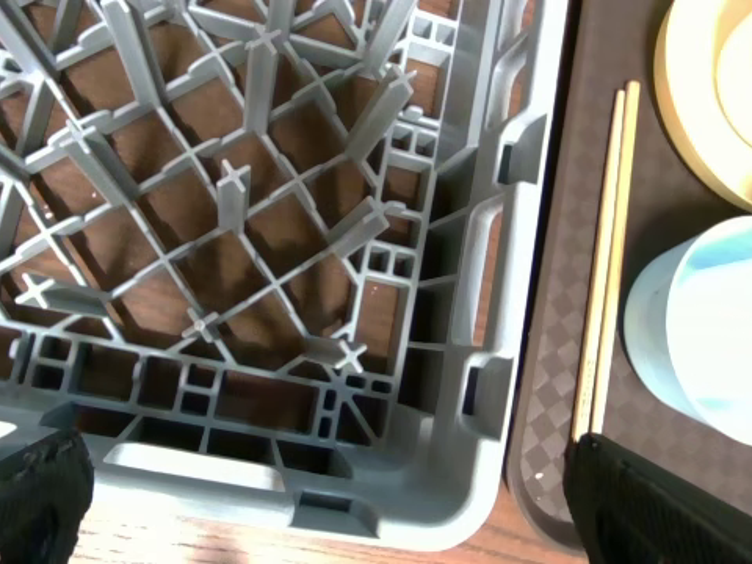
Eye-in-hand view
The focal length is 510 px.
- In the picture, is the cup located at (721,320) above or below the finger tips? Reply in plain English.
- The cup located at (721,320) appears above the finger tips in the picture.
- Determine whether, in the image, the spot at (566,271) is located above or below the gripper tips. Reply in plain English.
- In the image, the spot at (566,271) is above the gripper tips.
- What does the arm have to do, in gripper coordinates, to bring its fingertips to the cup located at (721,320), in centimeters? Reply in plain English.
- Move 19.0 cm right, 4.9 cm down and 13.8 cm forward.
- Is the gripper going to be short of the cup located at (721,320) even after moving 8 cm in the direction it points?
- Yes.
